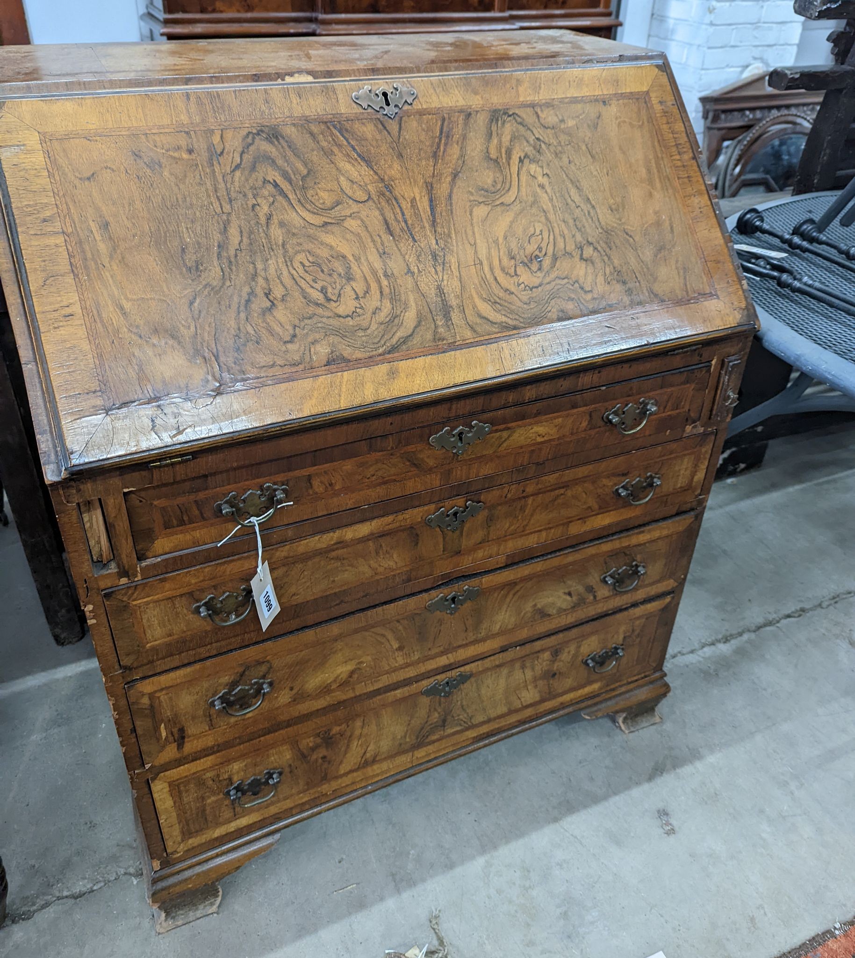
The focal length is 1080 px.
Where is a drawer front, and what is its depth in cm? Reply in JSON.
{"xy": [401, 550], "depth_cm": 129.1}
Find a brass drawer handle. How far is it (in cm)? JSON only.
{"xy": [253, 504], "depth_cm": 115.1}
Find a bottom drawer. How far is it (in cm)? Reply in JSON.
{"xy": [404, 726], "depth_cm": 146.7}
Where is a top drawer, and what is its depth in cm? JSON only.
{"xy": [408, 459], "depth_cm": 121.4}
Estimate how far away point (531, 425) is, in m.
1.268
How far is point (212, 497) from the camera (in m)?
1.130
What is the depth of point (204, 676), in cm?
124.8
